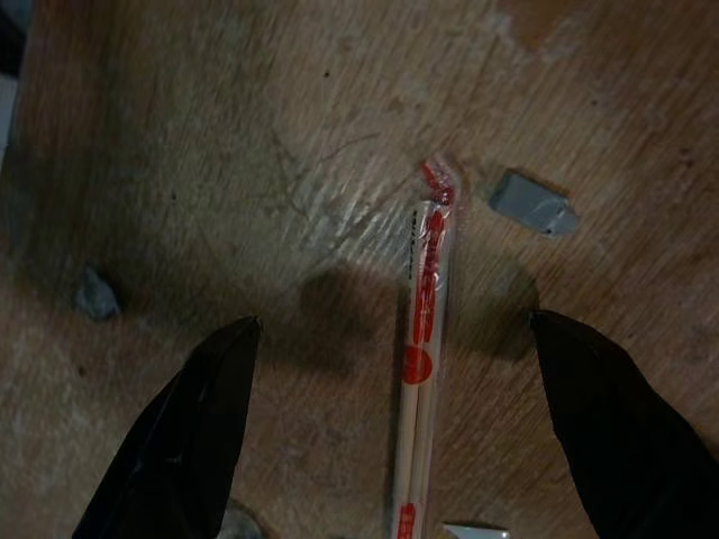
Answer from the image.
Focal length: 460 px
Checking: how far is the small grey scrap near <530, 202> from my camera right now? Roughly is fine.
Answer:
From where the picture was taken, the small grey scrap near <530, 202> is about 10 centimeters away.
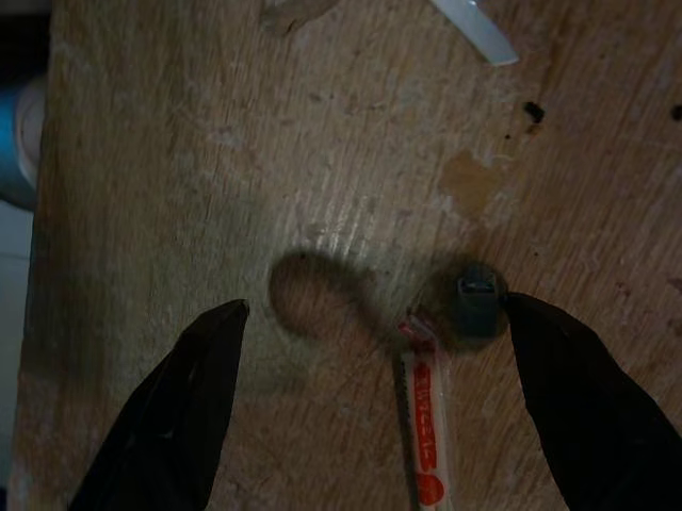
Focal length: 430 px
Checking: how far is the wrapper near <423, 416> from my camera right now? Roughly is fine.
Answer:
From where the picture was taken, the wrapper near <423, 416> is about 12 centimeters away.
